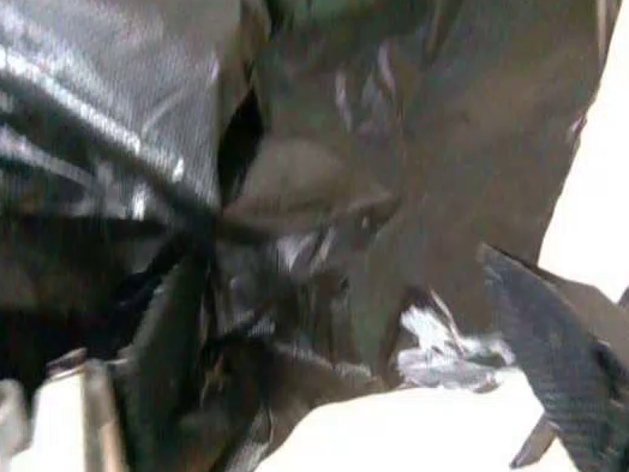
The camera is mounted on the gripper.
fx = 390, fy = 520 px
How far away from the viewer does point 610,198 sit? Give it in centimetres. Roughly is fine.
Point 610,198 lies at roughly 38 cm from the camera.
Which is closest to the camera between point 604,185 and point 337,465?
For point 604,185 versus point 337,465, closer to the camera is point 604,185.
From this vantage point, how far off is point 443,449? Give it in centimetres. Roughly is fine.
In this image, the depth of point 443,449 is roughly 57 cm.
